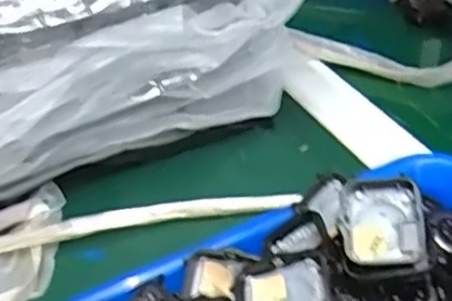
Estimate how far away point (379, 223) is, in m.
0.320
